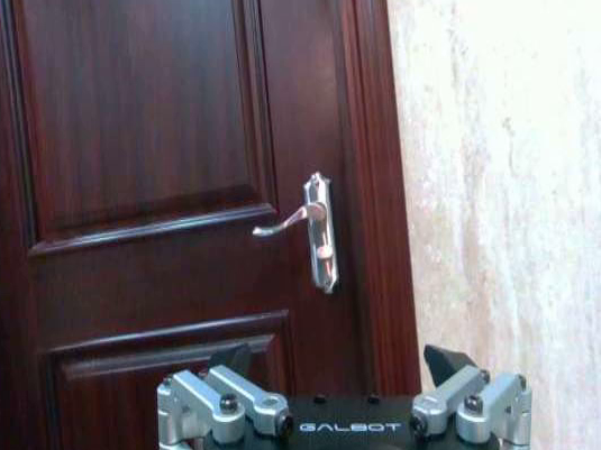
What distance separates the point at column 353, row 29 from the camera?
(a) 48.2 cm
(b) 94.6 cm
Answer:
a
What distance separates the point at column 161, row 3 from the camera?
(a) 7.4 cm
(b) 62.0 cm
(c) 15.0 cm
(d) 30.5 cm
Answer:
b
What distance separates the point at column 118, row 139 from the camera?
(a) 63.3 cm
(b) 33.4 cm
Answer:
a
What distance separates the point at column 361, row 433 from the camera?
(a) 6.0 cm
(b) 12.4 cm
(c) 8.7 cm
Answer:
b
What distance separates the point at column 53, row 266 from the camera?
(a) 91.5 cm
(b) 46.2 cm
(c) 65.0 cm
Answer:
c
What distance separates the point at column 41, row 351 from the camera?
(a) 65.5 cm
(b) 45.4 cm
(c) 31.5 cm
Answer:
a
